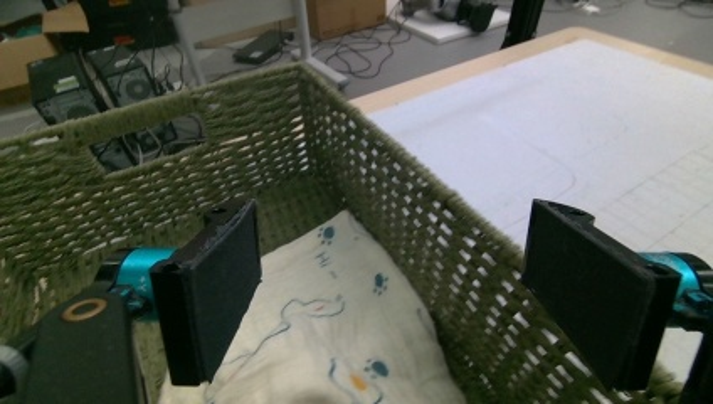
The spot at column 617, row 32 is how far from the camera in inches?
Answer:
approximately 89.1 inches
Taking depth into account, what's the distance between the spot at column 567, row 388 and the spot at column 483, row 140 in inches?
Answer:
approximately 12.0 inches
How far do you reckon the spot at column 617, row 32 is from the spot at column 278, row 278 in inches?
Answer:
approximately 111.7 inches
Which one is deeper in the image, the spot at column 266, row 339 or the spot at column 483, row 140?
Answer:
the spot at column 483, row 140
